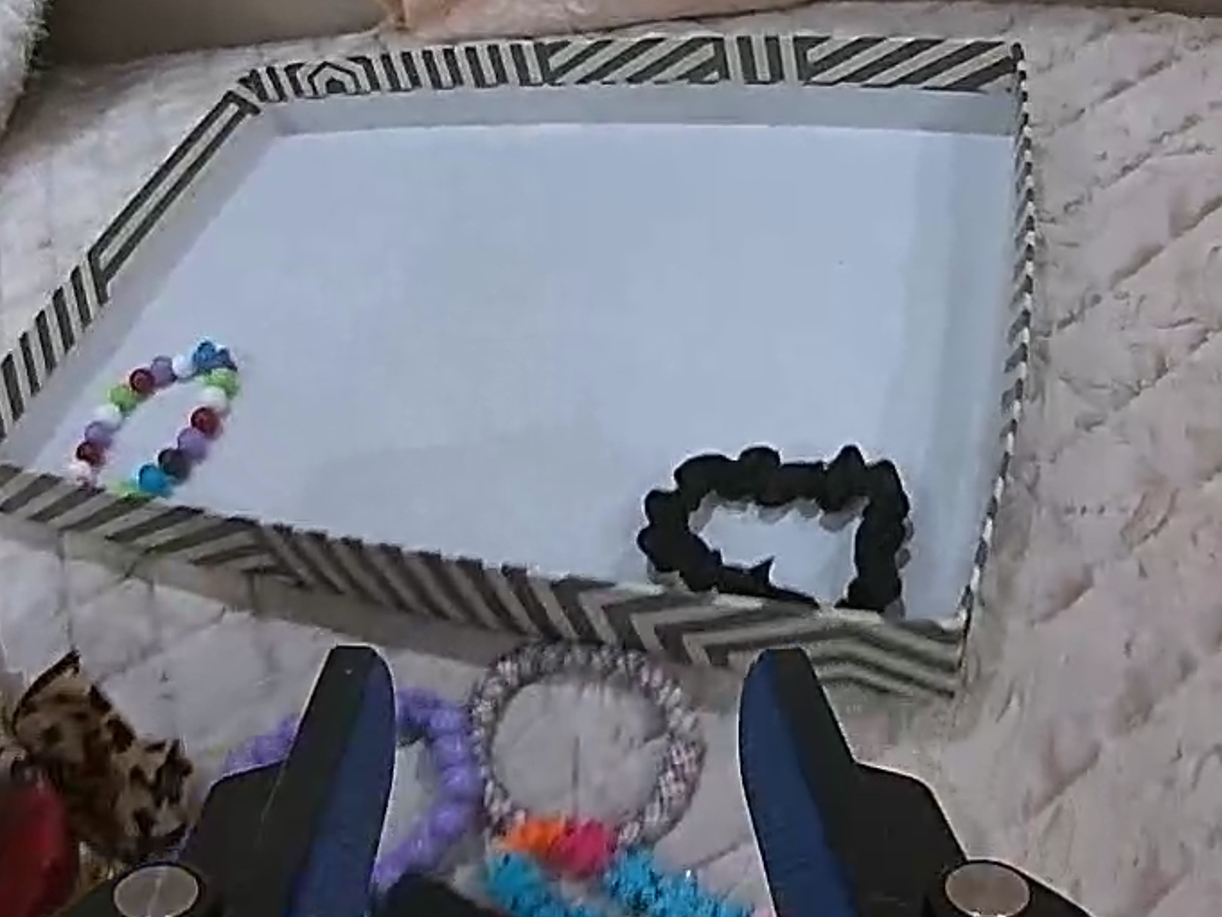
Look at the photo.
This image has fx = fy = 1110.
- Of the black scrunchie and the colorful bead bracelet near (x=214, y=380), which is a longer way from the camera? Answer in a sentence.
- Depth comparison of the black scrunchie and the colorful bead bracelet near (x=214, y=380): the farther is the colorful bead bracelet.
